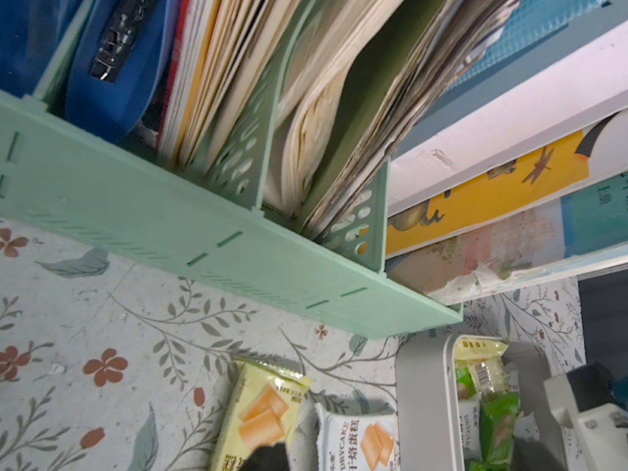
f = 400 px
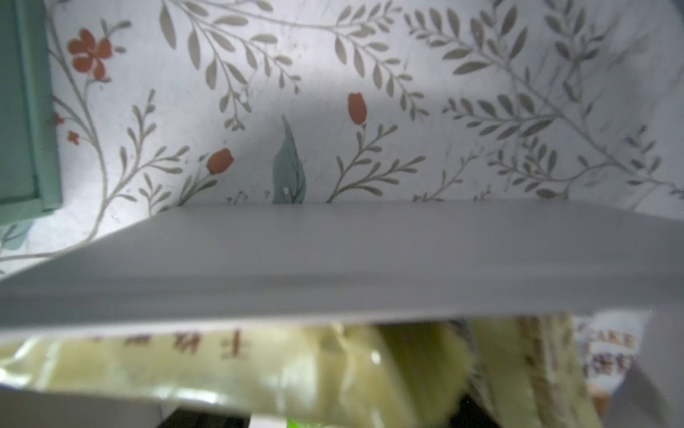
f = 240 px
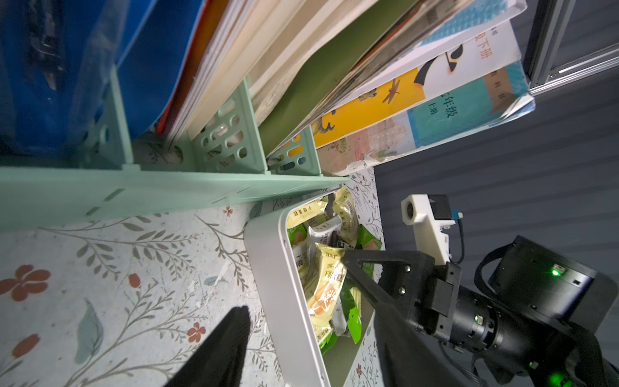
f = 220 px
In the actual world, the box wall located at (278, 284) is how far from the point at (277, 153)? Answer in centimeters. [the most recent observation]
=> 12.8 centimeters
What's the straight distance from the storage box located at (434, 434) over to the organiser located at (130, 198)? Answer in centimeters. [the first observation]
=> 24.9 centimeters
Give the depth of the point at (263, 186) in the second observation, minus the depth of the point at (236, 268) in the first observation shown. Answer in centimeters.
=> -14.7 centimeters
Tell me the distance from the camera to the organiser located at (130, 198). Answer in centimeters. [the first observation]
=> 18.4 centimeters
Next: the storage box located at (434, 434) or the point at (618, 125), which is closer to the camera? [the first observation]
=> The point at (618, 125)
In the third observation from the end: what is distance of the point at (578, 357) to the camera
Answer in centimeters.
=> 58.3 centimeters
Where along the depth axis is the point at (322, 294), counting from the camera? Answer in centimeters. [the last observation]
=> 23.3 centimeters
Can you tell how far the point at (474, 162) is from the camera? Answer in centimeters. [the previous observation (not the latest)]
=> 8.8 centimeters
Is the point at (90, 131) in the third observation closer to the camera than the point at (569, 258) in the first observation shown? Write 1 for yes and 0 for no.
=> 1
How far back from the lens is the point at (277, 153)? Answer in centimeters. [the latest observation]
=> 23.7 centimeters
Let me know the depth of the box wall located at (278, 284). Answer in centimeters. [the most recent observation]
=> 22.1 centimeters
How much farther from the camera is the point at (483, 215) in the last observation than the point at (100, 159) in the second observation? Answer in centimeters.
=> 50.0 centimeters
